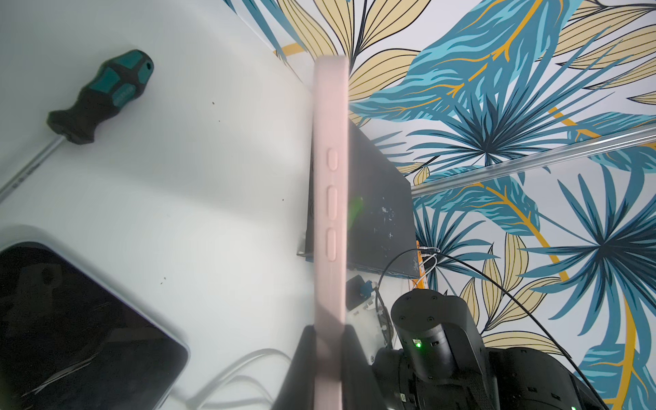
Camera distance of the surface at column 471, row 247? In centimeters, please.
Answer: 75.5
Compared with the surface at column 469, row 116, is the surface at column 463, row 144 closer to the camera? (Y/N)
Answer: N
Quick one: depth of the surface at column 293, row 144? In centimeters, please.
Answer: 39.6
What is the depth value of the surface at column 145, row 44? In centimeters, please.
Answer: 23.9
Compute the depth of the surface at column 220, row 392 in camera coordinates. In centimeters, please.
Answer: 23.2
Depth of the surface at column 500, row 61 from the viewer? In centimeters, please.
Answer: 44.3
